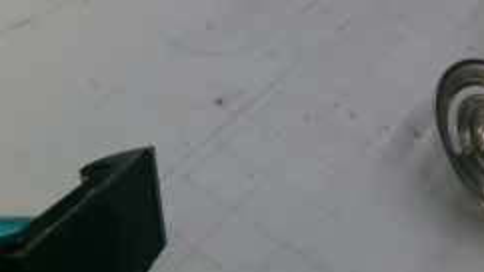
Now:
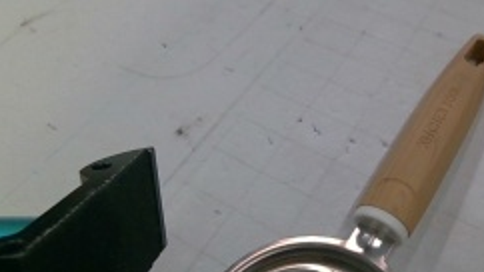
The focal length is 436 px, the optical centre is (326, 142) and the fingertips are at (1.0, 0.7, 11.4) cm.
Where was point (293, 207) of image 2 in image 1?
[326, 179]
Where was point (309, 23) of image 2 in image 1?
[348, 24]
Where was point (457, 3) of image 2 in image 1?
out of view
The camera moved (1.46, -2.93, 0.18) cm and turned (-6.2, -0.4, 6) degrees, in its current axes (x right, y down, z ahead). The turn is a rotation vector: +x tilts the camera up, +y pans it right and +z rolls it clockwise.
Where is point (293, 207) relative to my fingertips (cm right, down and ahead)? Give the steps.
In image 1: (326, 179)
Lens distortion: small
Corrected for the turn = (326, 179) rotated by (6.2, 0.4, -6) degrees = (330, 131)
Parallax in y = 131 - 207 = -76 px
Pixels from centre = 131 - 142 = -11 px
Depth = (focal length · move down - pixels from centre · move ahead) / parallax = (436 · (-2.93) - (-11) · 0.18) / (-76) = (-1277.48 - (-1.98)) / (-76) = -1275.5 / (-76) = 16.8 cm
Right of the camera = (x - centre x) · depth / focal length = (293 - 326) · 16.8 / 436 = -1.3 cm
Down from the camera = (y - centre y) · depth / focal length = (207 - 142) · 16.8 / 436 = 2.5 cm
From the fingertips = (right, down, depth) - fingertips = (-1.3, 2.5, 16.8) - (1.0, 0.7, 11.4) = (-2.3, 1.8, 5.4) cm
If I closed now, would that point be between the fingertips? no
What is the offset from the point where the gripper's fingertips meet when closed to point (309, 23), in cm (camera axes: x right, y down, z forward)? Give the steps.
In image 1: (348, 24)
Lens distortion: small
Corrected for the turn = (348, 24) rotated by (6.2, 0.4, -6) degrees = (336, -30)
Parallax in y = -30 - 23 = -53 px
Pixels from centre = -30 - 142 = -172 px
Depth = (focal length · move down - pixels from centre · move ahead) / parallax = (436 · (-2.93) - (-172) · 0.18) / (-53) = (-1277.48 - (-30.96)) / (-53) = -1246.52 / (-53) = 23.5 cm
Right of the camera = (x - centre x) · depth / focal length = (309 - 326) · 23.5 / 436 = -0.9 cm
Down from the camera = (y - centre y) · depth / focal length = (23 - 142) · 23.5 / 436 = -6.4 cm
From the fingertips = (right, down, depth) - fingertips = (-0.9, -6.4, 23.5) - (1.0, 0.7, 11.4) = (-1.9, -7.1, 12.1) cm
If I closed now, would that point be between the fingertips? no
